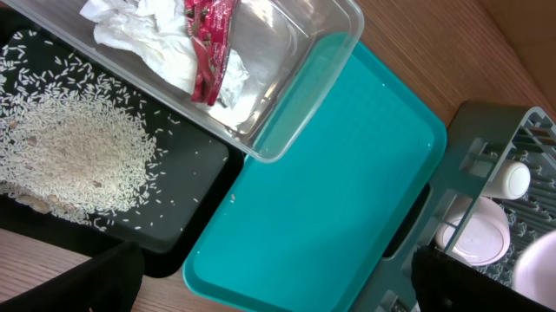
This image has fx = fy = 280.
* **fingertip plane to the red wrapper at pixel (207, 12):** 0.248 m.
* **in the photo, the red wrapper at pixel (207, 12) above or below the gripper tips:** Above.
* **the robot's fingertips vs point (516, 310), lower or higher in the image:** Higher.
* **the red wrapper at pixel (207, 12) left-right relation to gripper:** Left.
